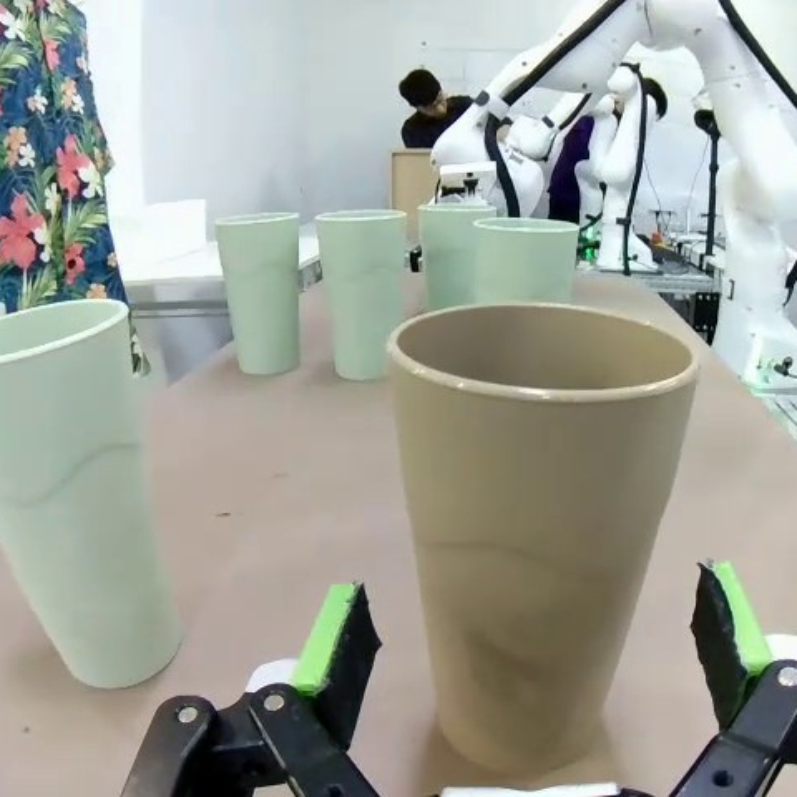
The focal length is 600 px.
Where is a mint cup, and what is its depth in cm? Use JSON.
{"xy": [53, 497], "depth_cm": 17.7}
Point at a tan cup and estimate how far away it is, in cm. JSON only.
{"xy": [540, 513], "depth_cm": 14.2}
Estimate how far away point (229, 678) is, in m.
0.24
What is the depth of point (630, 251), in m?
2.10
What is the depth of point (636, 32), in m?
0.77
